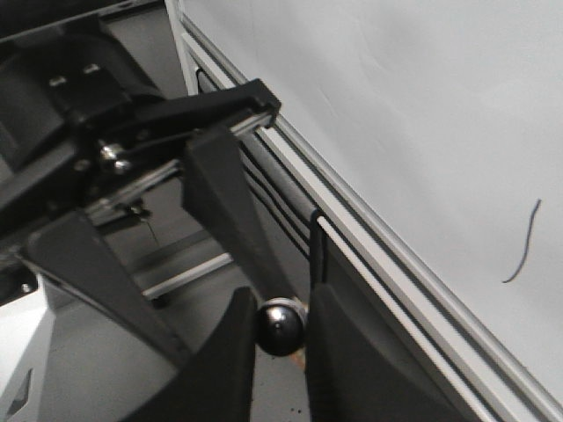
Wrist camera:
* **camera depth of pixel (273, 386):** 116 cm
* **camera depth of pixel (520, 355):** 30 cm
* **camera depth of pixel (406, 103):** 30 cm
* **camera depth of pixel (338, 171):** 44 cm
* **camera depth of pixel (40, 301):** 46 cm
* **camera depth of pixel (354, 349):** 8 cm
